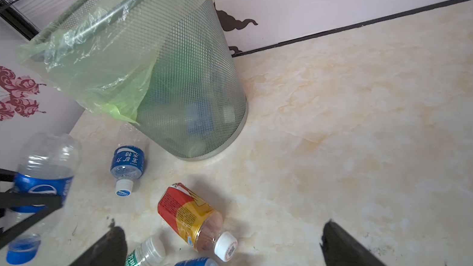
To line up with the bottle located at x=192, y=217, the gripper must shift left.
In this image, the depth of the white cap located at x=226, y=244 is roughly ten inches.
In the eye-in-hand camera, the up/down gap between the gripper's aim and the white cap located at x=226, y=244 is seven inches down.
